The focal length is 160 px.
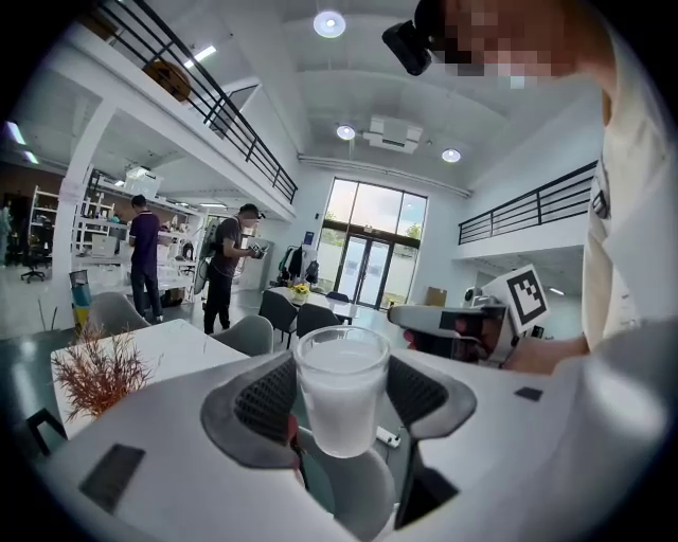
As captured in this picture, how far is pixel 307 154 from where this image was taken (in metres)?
5.555

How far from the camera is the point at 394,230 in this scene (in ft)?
18.089

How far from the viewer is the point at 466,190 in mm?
4720

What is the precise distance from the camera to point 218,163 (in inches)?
85.17

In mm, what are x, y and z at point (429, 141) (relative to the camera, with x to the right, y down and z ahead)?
(2898, -4084, 3881)

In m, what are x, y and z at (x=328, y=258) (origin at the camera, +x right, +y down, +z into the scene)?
(-0.355, -0.369, 5.778)

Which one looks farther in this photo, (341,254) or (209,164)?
(341,254)

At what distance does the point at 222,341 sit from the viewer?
2.830 feet

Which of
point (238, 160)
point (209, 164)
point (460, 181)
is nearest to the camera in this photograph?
point (209, 164)

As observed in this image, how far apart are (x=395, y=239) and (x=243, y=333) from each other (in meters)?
5.501

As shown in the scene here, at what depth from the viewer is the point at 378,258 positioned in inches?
220.27

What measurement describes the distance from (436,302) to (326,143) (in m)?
7.151

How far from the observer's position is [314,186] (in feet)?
18.848

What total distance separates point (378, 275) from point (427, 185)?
3.959 metres

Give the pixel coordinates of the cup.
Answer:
[339, 376]

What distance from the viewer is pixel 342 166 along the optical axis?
5451 millimetres

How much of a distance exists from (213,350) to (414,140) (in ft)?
20.292

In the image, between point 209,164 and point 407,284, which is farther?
point 407,284
